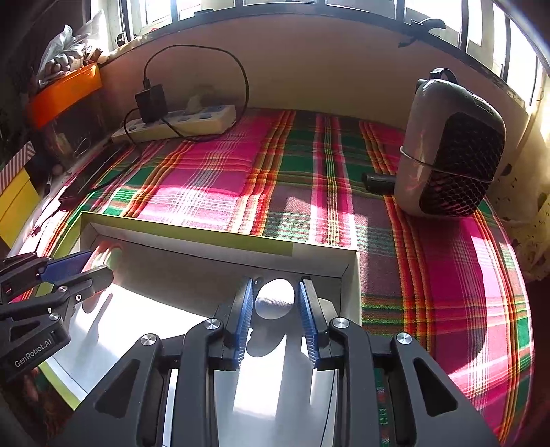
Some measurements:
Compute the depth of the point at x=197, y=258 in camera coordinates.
The depth is 5.9 inches.
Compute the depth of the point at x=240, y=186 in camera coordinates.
The depth is 8.1 inches.
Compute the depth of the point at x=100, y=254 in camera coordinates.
The depth is 5.3 inches.
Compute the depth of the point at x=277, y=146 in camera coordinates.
The depth is 10.2 inches.
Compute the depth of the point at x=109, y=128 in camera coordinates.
The depth is 15.5 inches.
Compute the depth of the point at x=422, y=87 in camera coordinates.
The depth is 4.2 inches.
